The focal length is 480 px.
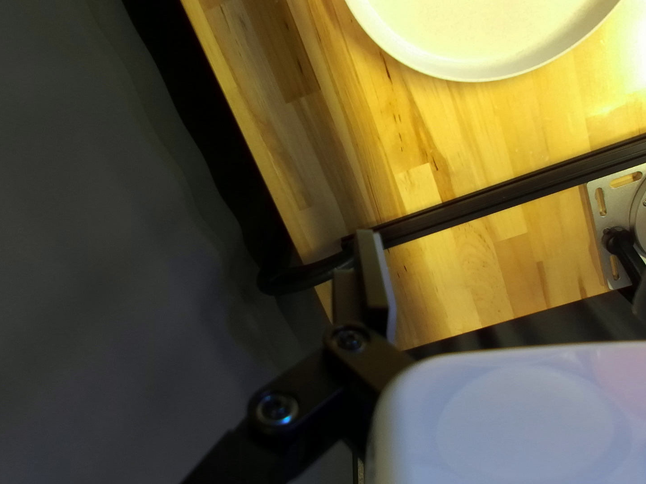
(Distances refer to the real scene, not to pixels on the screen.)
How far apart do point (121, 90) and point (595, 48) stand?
1.449 ft

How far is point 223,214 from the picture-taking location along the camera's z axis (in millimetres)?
580

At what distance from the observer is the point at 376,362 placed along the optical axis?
0.096 meters

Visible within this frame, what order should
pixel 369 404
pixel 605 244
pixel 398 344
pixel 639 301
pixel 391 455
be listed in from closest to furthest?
pixel 391 455, pixel 369 404, pixel 639 301, pixel 605 244, pixel 398 344

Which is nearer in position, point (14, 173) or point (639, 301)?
point (639, 301)

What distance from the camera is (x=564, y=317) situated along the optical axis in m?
0.516

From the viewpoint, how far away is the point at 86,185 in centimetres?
41.1

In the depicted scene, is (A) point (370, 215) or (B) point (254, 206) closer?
(A) point (370, 215)

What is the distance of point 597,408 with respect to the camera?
0.225 feet

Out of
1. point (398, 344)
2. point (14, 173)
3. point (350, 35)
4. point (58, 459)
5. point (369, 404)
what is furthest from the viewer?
point (398, 344)

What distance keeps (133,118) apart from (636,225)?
50.7cm

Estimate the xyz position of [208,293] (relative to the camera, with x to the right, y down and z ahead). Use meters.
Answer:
(-0.124, 0.056, 0.512)

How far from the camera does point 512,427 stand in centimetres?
6.6

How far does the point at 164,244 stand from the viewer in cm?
47.5

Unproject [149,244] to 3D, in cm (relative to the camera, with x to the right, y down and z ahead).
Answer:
(-16.7, 0.2, 45.7)

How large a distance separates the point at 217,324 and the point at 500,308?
305mm

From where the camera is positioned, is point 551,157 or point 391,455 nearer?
point 391,455

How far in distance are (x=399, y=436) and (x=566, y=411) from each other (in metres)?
0.024

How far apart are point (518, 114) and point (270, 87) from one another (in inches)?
8.88

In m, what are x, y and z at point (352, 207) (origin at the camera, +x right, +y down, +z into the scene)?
(0.029, -0.035, 0.476)

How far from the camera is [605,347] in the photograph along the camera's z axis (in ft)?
0.259

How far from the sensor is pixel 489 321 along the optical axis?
52.3cm

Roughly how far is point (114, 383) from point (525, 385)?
1.209ft
